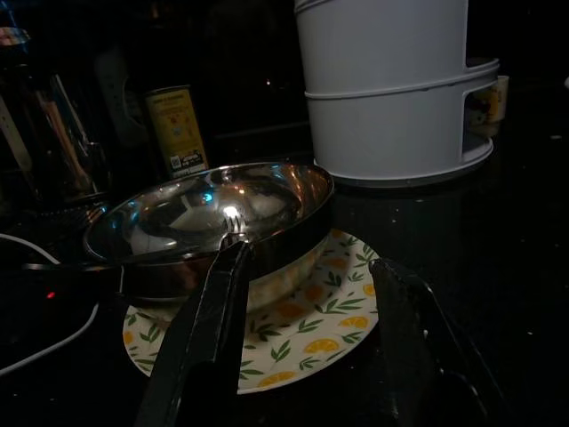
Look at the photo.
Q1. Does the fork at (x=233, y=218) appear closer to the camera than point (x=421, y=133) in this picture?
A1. Yes

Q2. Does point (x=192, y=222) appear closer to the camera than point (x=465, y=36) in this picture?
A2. Yes

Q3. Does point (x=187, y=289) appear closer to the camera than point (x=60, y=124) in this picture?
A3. Yes

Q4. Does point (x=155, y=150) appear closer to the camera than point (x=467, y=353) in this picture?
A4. No

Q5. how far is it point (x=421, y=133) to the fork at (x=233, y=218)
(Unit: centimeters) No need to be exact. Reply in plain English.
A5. Straight-line distance, point (x=421, y=133) to the fork at (x=233, y=218): 23 centimetres.

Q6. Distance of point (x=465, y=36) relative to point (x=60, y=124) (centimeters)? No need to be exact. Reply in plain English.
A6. Between point (x=60, y=124) and point (x=465, y=36), the distance is 44 centimetres.

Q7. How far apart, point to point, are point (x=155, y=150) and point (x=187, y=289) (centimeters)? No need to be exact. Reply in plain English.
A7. Point (x=187, y=289) lies at a distance from point (x=155, y=150) of about 39 centimetres.

